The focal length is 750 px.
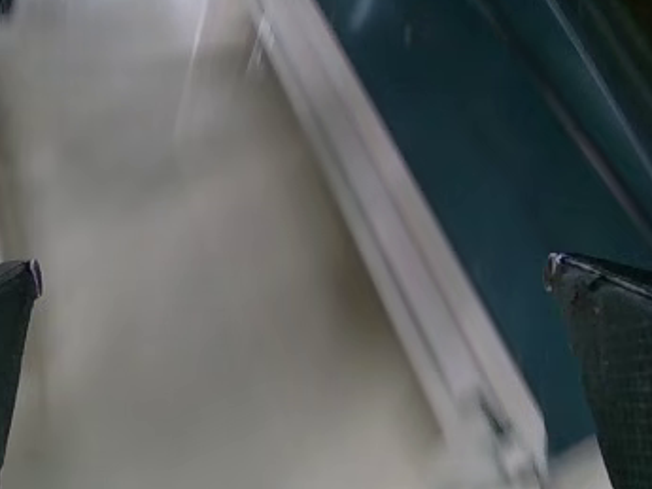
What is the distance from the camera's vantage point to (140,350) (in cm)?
21.8

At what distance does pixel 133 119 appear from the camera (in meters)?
0.26

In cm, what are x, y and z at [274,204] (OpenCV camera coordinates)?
(-1.8, -1.4, 26.3)

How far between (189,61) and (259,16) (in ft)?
0.12

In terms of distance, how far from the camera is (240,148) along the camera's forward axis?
0.894 ft

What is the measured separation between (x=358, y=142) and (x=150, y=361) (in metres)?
0.09

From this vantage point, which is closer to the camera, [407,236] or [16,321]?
[16,321]

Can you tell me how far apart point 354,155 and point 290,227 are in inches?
1.50

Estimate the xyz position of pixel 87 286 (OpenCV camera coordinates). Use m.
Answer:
(-0.073, 0.013, 0.223)

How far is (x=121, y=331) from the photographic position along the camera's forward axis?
0.717 feet

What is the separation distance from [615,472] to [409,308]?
12.6 centimetres

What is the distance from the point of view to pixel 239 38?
0.30 m

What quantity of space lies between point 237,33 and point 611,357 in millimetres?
244

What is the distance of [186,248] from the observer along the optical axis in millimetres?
242

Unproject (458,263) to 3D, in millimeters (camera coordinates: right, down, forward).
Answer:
(36, 5, 207)

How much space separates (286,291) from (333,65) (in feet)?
0.25

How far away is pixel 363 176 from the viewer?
23.4 cm

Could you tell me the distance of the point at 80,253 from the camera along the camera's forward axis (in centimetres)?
22.8

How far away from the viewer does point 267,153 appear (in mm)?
274
